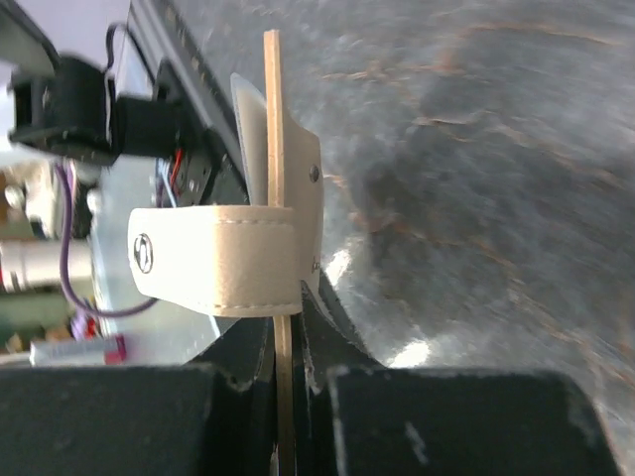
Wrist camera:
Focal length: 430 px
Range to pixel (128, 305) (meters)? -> 0.644 m
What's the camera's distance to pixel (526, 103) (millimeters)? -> 173 mm
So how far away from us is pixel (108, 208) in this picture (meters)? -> 0.748 m
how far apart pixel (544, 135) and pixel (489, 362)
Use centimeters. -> 9.4 cm
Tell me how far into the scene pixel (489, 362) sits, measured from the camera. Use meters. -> 0.185 m
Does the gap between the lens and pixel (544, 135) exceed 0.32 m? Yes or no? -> No
